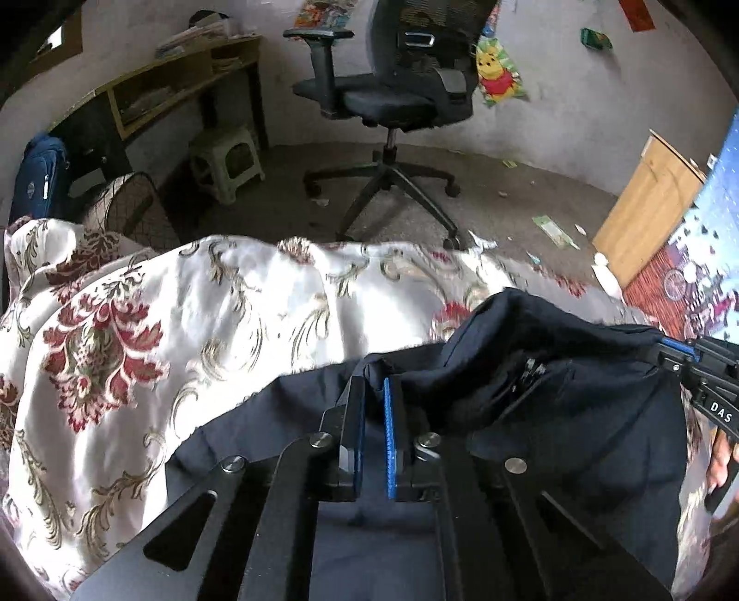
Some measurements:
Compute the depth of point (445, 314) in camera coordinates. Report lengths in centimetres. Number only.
24.6
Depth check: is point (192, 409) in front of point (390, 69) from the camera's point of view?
Yes
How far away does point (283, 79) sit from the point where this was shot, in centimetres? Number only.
104.5
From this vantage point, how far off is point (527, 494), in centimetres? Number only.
5.2
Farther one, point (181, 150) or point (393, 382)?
point (181, 150)
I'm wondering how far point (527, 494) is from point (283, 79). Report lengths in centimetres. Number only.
166.7
